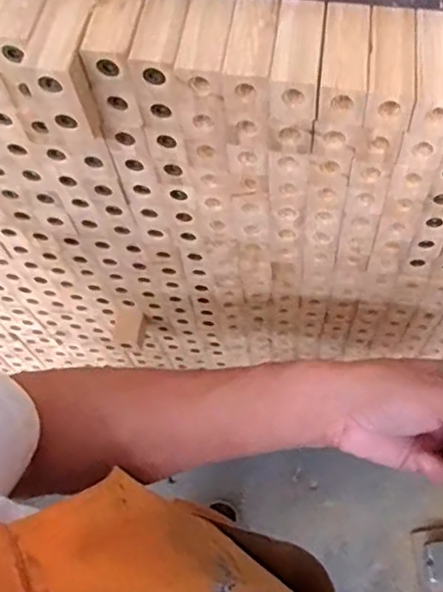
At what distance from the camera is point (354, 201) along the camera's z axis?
375 millimetres

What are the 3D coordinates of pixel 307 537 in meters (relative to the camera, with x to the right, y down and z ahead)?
(0.211, 0.584, 1.426)

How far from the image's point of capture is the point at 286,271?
0.47 m

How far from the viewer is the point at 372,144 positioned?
0.33 meters

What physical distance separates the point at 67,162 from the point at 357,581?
1277mm

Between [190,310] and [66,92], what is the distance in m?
0.27

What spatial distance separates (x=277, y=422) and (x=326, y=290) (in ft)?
0.46

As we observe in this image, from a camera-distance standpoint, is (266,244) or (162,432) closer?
(162,432)

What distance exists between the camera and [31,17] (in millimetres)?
344

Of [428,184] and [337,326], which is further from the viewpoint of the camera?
[337,326]

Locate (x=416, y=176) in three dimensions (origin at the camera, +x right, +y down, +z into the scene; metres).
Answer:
(0.114, -0.070, 0.342)

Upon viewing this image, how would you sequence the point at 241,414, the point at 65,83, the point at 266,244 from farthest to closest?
the point at 266,244, the point at 241,414, the point at 65,83

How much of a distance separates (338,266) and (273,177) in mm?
107

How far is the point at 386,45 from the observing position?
0.31 m

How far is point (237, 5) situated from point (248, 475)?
1.30m

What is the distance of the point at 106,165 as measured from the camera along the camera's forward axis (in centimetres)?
40.5

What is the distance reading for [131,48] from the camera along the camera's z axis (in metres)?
0.33

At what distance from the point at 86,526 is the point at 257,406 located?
131mm

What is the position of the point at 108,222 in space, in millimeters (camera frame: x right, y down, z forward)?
(-79, -53, 466)

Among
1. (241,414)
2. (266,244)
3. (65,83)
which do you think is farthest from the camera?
(266,244)

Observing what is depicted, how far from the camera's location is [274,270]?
18.58 inches

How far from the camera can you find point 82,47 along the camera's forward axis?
1.076 feet

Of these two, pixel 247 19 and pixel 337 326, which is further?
pixel 337 326
